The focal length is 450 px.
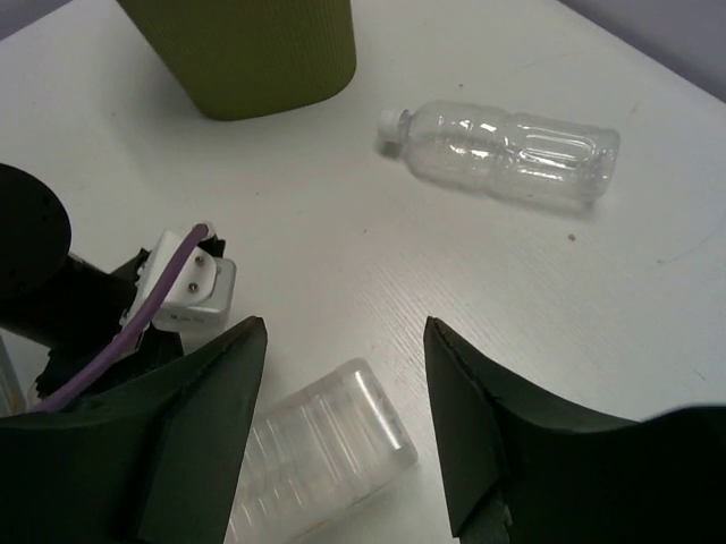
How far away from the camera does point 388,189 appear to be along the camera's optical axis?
0.438m

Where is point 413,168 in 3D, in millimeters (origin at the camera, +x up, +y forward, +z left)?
(111, 444, -50)

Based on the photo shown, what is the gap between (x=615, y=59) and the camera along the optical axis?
0.465 m

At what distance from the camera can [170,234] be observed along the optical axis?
25.0cm

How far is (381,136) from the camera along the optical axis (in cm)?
43.3

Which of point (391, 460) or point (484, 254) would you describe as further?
point (484, 254)

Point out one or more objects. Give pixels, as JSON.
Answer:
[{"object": "white-capped clear bottle", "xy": [511, 153]}, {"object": "larger clear bottle", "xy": [323, 453]}]

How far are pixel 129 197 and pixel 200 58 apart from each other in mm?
167

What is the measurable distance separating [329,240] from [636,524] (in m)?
0.392

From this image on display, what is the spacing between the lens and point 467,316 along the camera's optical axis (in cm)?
37.9

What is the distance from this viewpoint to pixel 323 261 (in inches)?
16.40

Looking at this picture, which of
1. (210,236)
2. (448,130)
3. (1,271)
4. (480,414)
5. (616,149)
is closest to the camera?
(480,414)

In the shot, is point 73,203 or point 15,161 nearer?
point 73,203

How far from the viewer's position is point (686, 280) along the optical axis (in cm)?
36.7

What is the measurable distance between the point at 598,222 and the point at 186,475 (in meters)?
0.407

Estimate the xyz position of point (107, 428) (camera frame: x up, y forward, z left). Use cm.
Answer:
(-2.0, 5.8, 3.4)

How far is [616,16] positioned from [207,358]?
56.7 centimetres

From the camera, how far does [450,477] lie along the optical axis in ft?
0.346
